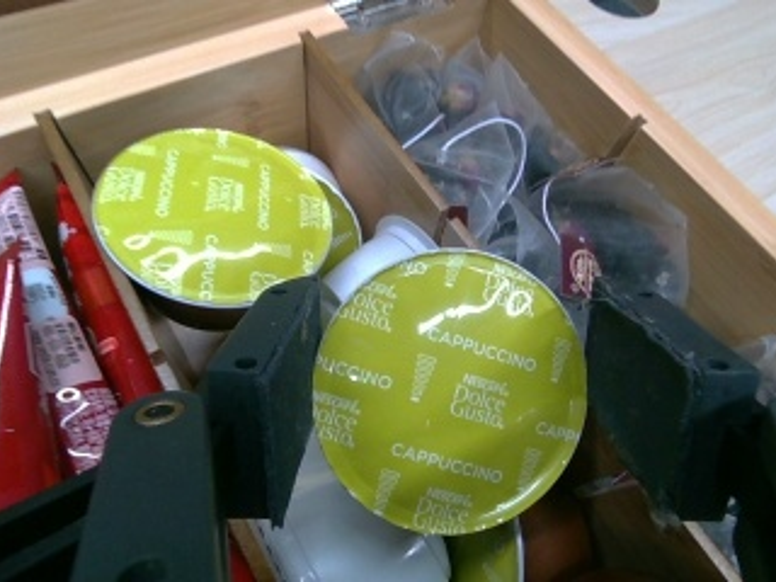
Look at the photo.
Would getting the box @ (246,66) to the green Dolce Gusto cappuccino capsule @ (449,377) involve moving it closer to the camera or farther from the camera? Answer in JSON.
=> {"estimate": "closer"}
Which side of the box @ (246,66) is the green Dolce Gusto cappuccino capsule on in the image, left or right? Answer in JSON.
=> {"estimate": "right"}
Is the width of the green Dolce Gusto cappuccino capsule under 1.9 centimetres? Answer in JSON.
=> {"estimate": false}
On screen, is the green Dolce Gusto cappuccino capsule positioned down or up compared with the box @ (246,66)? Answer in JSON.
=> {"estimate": "down"}
